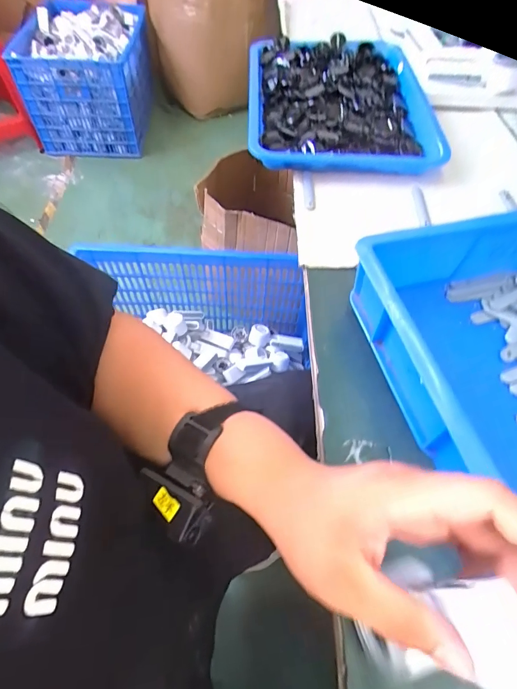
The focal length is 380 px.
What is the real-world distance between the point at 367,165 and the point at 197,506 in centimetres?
56.3

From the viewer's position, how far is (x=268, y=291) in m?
1.105

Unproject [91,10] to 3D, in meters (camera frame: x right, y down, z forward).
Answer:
(-0.708, -1.419, 1.609)

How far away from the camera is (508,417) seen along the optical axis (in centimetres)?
38.7

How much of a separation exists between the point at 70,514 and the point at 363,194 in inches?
23.54

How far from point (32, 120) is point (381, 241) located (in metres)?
1.922

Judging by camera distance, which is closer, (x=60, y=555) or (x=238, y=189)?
(x=60, y=555)

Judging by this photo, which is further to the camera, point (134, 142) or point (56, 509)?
point (134, 142)

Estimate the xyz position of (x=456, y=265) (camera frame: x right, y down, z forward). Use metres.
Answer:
(0.240, -0.096, 0.460)

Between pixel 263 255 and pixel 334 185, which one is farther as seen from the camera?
pixel 263 255

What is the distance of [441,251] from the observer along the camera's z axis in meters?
0.431

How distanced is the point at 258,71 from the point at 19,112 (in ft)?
5.053

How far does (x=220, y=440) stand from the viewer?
0.877 ft

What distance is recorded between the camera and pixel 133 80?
166.5cm

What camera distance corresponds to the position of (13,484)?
7.13 inches

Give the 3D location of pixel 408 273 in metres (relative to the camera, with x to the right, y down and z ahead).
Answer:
(0.180, -0.085, 0.456)

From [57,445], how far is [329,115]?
2.321 feet

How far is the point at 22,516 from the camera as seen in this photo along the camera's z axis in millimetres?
180

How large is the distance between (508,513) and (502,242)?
15.02 inches

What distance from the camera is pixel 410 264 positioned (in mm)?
444

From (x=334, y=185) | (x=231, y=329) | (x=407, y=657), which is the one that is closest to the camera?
(x=407, y=657)

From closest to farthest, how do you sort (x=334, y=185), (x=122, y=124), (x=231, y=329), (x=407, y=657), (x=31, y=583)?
1. (x=31, y=583)
2. (x=407, y=657)
3. (x=334, y=185)
4. (x=231, y=329)
5. (x=122, y=124)

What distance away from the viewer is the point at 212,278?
3.420 feet
